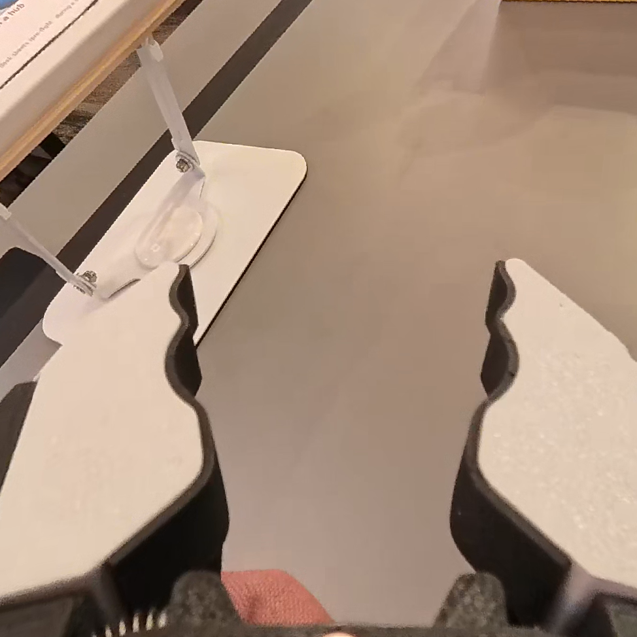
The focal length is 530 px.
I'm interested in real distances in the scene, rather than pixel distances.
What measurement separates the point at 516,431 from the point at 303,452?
0.242 meters

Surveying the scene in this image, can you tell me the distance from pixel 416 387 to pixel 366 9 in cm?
43.0

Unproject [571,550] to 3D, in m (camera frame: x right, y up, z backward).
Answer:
(0.030, -0.028, -0.062)

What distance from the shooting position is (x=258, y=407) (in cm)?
33.5

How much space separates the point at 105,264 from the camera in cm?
45.9

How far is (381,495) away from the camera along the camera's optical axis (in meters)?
0.279

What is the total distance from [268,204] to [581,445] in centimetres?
37.8

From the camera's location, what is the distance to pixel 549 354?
9.1cm

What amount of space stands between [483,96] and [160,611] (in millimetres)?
425

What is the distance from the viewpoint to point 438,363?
1.001 ft

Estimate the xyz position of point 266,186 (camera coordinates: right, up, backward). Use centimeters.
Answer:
(-4.3, 11.1, -43.9)

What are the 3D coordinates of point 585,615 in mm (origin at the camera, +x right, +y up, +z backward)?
(31, -34, -60)

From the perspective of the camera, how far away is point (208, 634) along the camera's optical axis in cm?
5.3

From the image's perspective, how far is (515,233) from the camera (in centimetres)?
33.0

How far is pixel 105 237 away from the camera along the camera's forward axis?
48.4 cm

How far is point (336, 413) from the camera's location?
1.028ft
